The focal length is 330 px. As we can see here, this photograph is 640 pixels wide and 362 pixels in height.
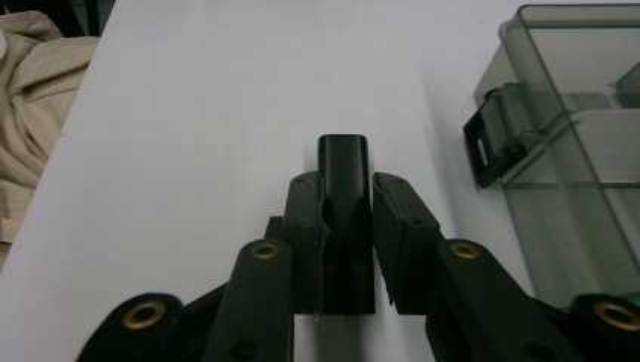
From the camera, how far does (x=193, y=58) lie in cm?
16.0

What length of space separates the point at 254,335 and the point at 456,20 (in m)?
0.186

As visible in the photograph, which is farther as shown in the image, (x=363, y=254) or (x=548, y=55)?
(x=548, y=55)

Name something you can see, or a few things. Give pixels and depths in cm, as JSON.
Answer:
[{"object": "beige sleeve", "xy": [30, 98], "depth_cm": 22.4}, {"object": "small black block", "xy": [343, 163], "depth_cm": 9.7}]

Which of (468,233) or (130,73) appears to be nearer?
(468,233)

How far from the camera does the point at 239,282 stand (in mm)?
59

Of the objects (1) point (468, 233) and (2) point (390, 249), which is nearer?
(2) point (390, 249)

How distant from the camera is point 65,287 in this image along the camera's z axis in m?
0.109

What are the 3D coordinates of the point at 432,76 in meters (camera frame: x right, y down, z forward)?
(0.053, -0.049, 0.154)

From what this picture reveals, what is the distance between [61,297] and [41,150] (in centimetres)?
15.6

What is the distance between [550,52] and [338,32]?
9.4cm

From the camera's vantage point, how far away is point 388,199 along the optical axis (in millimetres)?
82

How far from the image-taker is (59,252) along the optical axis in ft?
0.374

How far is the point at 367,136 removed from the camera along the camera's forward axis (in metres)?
0.138

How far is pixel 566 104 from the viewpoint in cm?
14.4

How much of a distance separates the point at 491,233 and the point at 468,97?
0.213ft

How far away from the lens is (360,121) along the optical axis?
0.465 feet

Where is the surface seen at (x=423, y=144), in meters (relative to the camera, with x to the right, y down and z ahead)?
(0.043, -0.015, 0.136)
